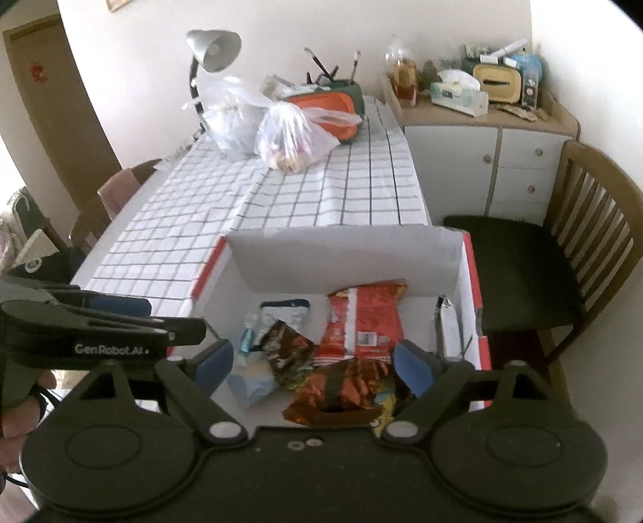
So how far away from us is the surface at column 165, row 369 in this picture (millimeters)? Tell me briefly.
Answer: From the viewpoint of this photo, the surface at column 165, row 369 is 77 mm away.
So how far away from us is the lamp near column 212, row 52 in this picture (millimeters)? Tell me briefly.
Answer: From the viewpoint of this photo, the lamp near column 212, row 52 is 601 mm away.
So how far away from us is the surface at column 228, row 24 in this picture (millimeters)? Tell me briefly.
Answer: From the viewpoint of this photo, the surface at column 228, row 24 is 736 mm away.
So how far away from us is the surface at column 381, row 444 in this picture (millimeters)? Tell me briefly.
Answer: From the viewpoint of this photo, the surface at column 381, row 444 is 53 mm away.
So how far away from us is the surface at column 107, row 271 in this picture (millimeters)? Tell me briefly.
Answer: From the viewpoint of this photo, the surface at column 107, row 271 is 531 mm away.
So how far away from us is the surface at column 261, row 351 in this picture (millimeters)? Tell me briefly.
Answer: From the viewpoint of this photo, the surface at column 261, row 351 is 340 mm away.
